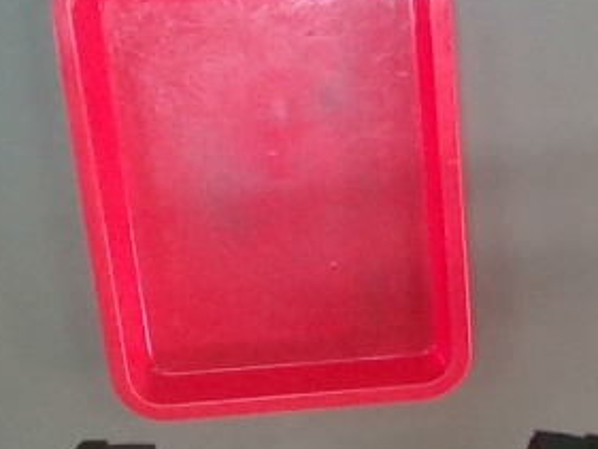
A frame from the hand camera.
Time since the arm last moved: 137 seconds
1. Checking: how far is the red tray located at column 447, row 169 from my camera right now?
Its depth is about 56.3cm.
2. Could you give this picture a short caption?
Empty red tray on a grey surface
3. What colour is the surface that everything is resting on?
The surface is a plain grey.
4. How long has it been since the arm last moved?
It has been 137 seconds since the arm last moved.
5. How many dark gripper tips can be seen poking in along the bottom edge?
Two dark tips are visible along the bottom edge.
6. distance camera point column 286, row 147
It's about 59.7cm away.
